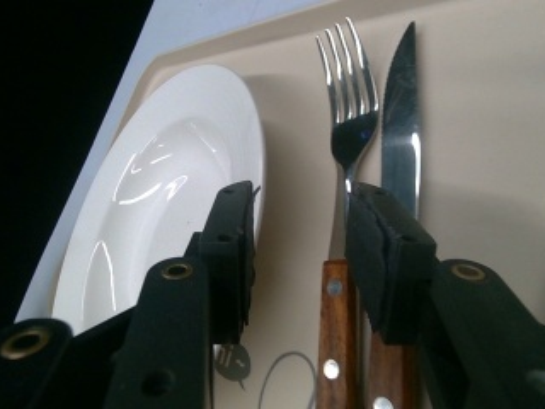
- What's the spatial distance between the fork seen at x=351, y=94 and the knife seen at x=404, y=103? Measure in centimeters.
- Looks like 3.2 cm.
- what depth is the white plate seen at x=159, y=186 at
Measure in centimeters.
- The depth is 25.8 cm.
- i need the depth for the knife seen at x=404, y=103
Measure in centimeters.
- 14.1 cm from the camera.
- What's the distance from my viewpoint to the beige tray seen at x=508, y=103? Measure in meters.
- Its depth is about 0.117 m.
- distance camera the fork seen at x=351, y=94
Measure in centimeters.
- Somewhere near 16.7 cm.
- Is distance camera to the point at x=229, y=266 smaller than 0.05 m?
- No.
